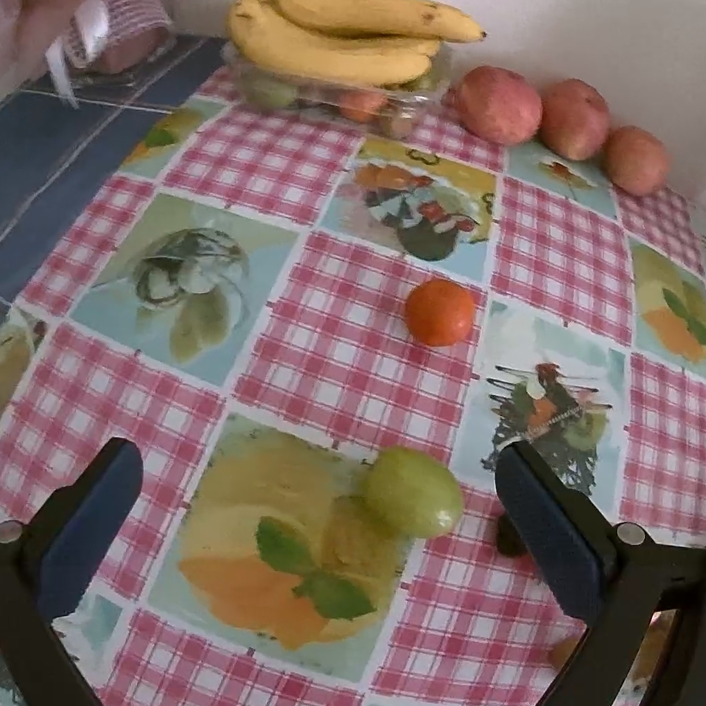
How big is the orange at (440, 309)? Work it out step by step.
True size: about 3.6 cm
Edges: (440, 279), (440, 346)
Size in the image = 346 - 279 = 67 px
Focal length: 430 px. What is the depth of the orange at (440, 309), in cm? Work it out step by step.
Distance = focal length * true size / size in the image = 430 * 3.6 / 67 = 23.1 cm
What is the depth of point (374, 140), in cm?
32.0
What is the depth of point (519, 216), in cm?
28.5
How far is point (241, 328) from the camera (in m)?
0.236
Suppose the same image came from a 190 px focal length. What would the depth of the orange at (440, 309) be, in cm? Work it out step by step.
Distance = focal length * true size / size in the image = 190 * 3.6 / 67 = 10.2 cm
